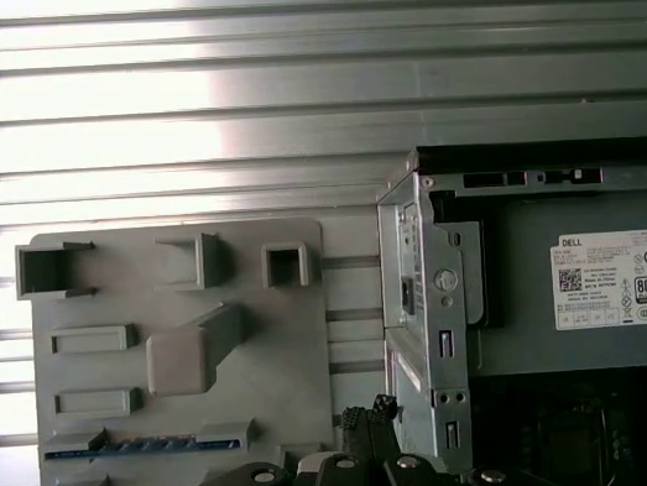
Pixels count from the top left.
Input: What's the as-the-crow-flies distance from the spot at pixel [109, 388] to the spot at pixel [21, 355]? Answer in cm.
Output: They're about 7.6 cm apart.
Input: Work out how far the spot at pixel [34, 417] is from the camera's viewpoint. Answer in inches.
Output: That's 14.7 in.
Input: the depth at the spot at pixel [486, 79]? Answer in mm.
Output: The spot at pixel [486, 79] sits about 377 mm away.
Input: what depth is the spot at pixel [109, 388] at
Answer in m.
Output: That's 0.363 m.
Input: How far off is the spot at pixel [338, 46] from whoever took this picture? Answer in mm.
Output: 379 mm or so.
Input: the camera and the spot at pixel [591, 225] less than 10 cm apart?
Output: No
